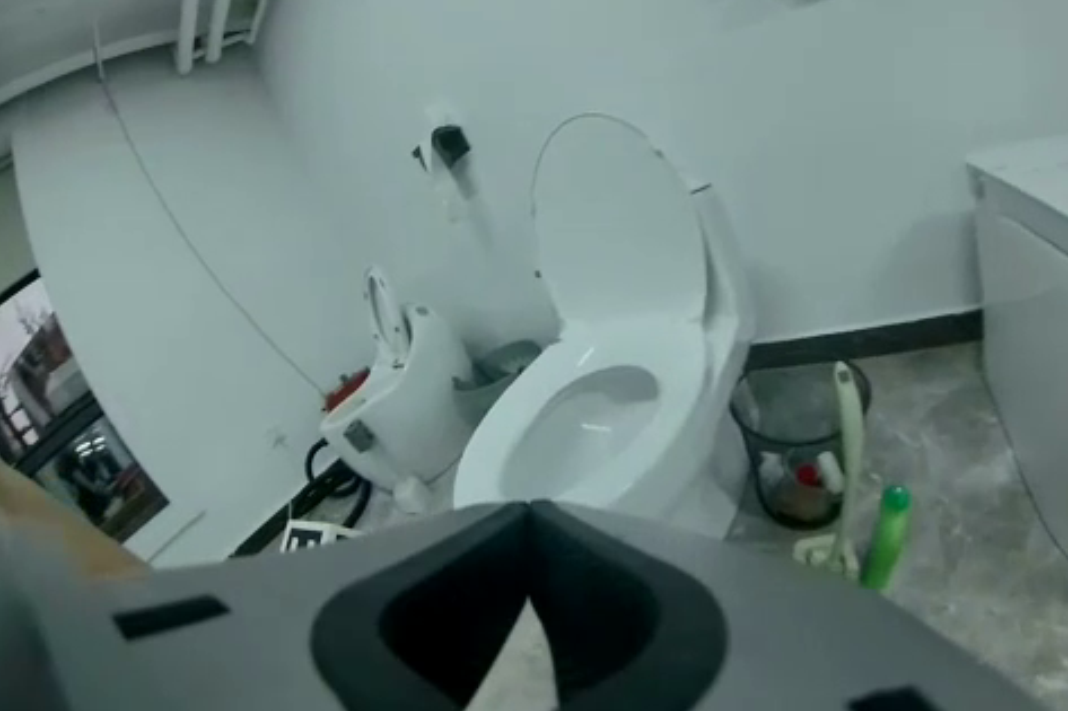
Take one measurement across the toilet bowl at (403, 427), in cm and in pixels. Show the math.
Physical size ≈ 69.3 cm
Edges: (379, 483), (431, 310)
Size in pixels = √((431 − 379)² + (483 − 310)²) = 181 px
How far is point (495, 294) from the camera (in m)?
1.42
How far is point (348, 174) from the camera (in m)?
1.54
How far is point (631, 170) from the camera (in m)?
0.57
